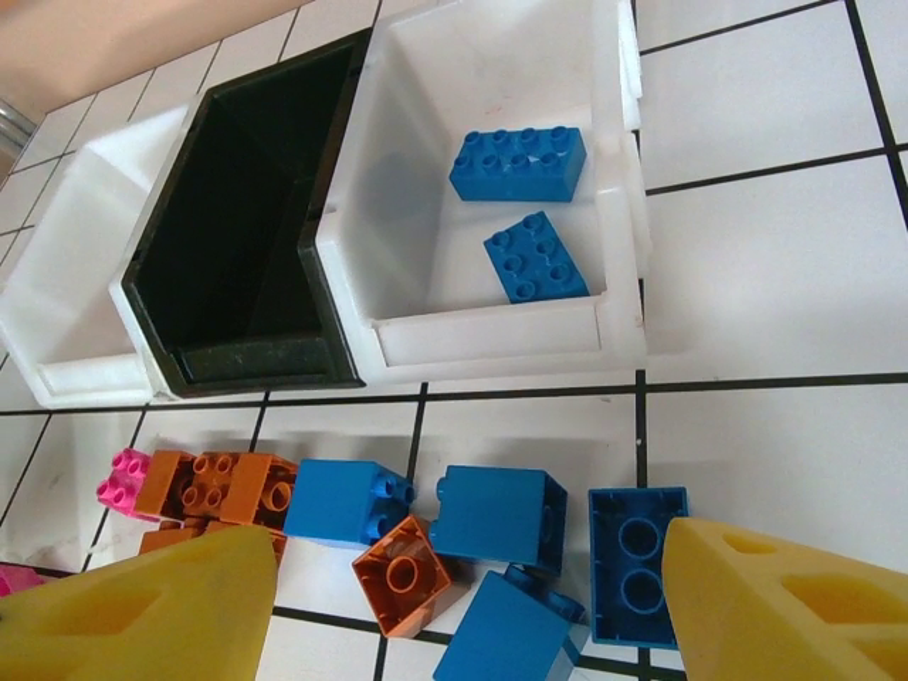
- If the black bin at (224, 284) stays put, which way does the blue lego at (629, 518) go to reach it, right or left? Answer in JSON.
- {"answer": "left"}
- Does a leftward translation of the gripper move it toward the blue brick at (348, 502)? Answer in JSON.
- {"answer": true}
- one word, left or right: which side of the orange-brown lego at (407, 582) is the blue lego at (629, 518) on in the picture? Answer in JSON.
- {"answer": "right"}
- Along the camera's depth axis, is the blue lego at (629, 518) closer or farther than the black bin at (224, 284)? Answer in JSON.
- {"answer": "closer"}
